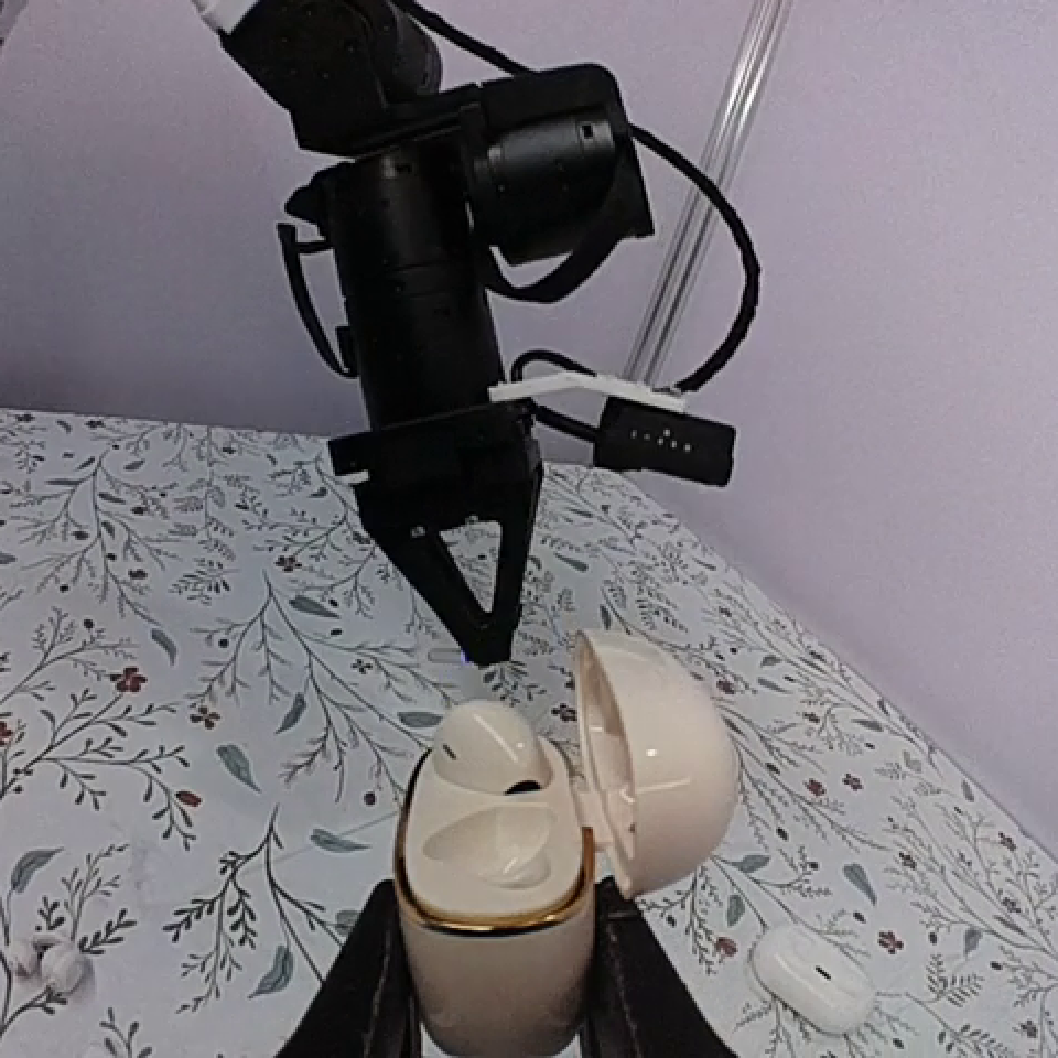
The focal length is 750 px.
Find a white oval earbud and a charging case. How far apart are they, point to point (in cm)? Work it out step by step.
White oval earbud: at (483, 748), depth ≈ 9.3 cm
Charging case: at (494, 869), depth ≈ 7.3 cm
Difference in the image plane ≈ 0.8 cm
Depth difference = 9.3 − 7.3 = 2.0 cm
Straight-line distance = √(difference in the image plane² + depth difference²) = √(0.8² + 2.0²) = 2.2 cm
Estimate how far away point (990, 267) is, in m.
0.530
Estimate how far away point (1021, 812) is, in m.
0.474
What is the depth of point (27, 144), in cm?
50.9
